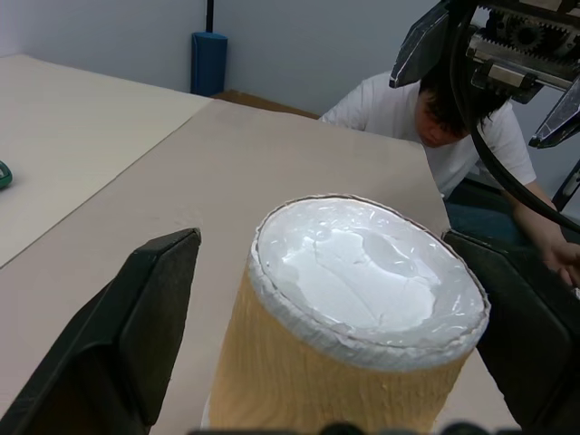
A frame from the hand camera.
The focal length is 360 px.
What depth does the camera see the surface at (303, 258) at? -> 8.0 cm
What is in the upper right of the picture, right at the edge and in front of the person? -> A robotic gripper
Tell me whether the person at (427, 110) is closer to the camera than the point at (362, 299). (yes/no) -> no
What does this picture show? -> A tan cylindrical object with a white top sits between dark gripper fingers at a table, with another robotic gripper and a person in a white shirt behind it.
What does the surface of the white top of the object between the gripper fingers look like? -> It is glossy and uneven, with a sunken middle and a crinkled rim.
